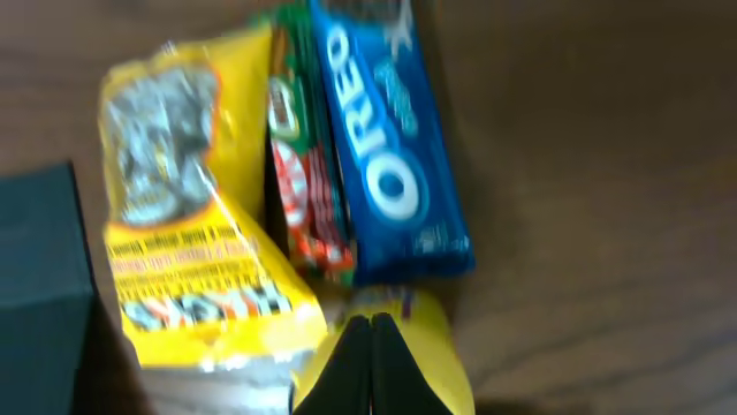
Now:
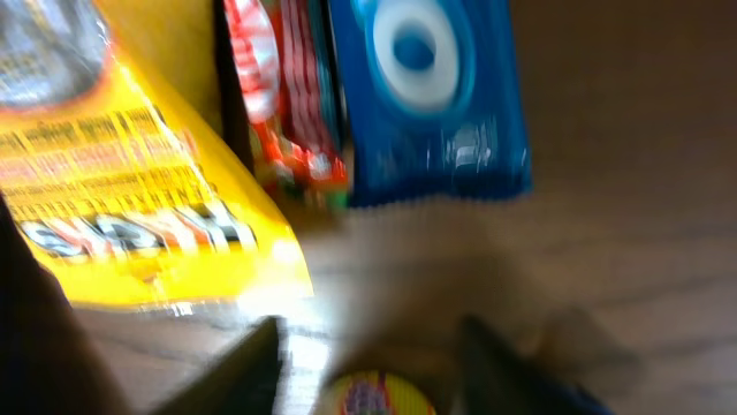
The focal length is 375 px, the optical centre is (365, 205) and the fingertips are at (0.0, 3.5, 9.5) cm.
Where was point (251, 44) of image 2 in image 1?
[291, 181]
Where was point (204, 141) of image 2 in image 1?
[264, 242]
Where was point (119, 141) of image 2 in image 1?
[207, 244]
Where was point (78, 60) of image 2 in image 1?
[184, 195]
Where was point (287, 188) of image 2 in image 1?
[312, 270]
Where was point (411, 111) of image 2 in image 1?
[392, 219]
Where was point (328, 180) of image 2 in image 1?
[340, 264]
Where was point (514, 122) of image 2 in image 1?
[457, 222]
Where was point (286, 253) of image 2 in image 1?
[311, 315]
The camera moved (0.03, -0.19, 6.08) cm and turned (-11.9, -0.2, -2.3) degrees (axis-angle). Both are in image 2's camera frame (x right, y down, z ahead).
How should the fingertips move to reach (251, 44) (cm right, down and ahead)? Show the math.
Same point in image 1: (291, 181)
Lens distortion: small
Without the rotation = (291, 181) rotated by (11.9, 0.2, 2.3) degrees = (292, 98)
Disparity in y = 98 - 44 = 54 px
Pixels from centre = 98 - 205 = -107 px
Depth = (focal length * move down - pixels from centre * move ahead) / disparity = (375 * (-0.19) - (-107) * 6.08) / 54 = (-71.25 - (-650.56)) / 54 = 579.31 / 54 = 10.7 cm
Right of the camera = (x - centre x) * depth / focal length = (251 - 365) * 10.7 / 375 = -3.3 cm
Down from the camera = (y - centre y) * depth / focal length = (44 - 205) * 10.7 / 375 = -4.6 cm
Offset = (right, down, depth) - fingertips = (-3.3, -4.6, 10.7) - (0.0, 3.5, 9.5) = (-3.3, -8.1, 1.2) cm
If I closed now, would that point be between the fingertips? no
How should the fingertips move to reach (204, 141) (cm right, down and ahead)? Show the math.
Same point in image 1: (264, 242)
Lens distortion: small
Without the rotation = (264, 242) rotated by (11.9, 0.2, 2.3) degrees = (265, 160)
Disparity in x = 265 - 204 = 61 px
Pixels from centre = 265 - 365 = -100 px
Depth = (focal length * move right - pixels from centre * move ahead) / disparity = (375 * 0.03 - (-100) * 6.08) / 61 = (11.25 - (-608)) / 61 = 619.25 / 61 = 10.2 cm
Right of the camera = (x - centre x) * depth / focal length = (204 - 365) * 10.2 / 375 = -4.4 cm
Down from the camera = (y - centre y) * depth / focal length = (141 - 205) * 10.2 / 375 = -1.7 cm
Offset = (right, down, depth) - fingertips = (-4.4, -1.7, 10.2) - (0.0, 3.5, 9.5) = (-4.4, -5.2, 0.7) cm
If I closed now, would that point be between the fingertips? no
